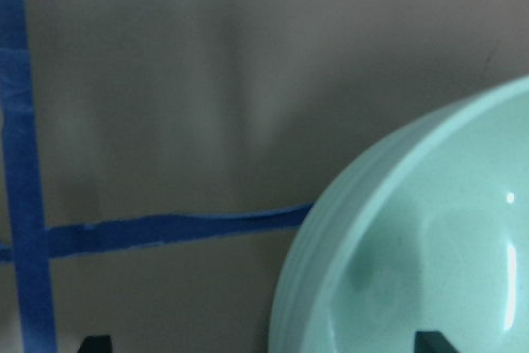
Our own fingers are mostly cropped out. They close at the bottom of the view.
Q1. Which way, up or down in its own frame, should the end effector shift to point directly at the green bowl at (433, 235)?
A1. up

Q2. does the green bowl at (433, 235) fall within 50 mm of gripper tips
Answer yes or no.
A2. no

